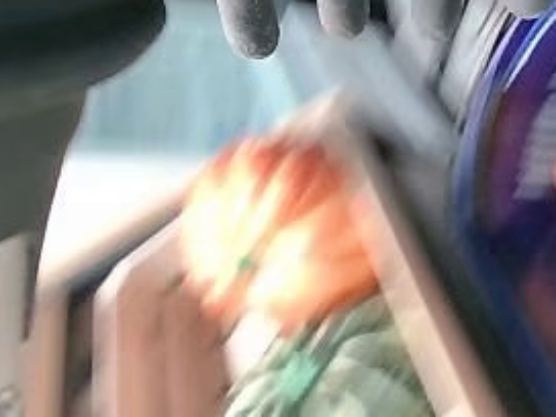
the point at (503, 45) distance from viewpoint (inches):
21.1
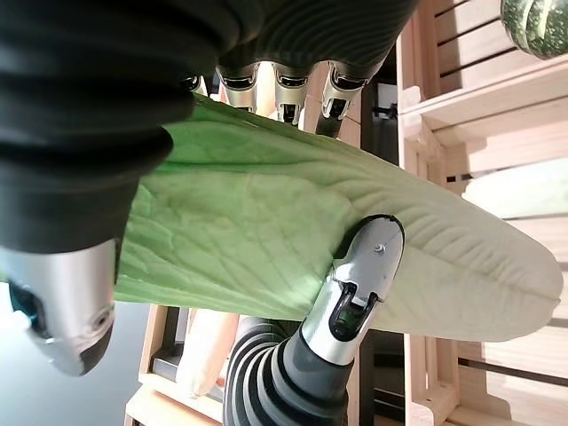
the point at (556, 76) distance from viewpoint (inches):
13.4
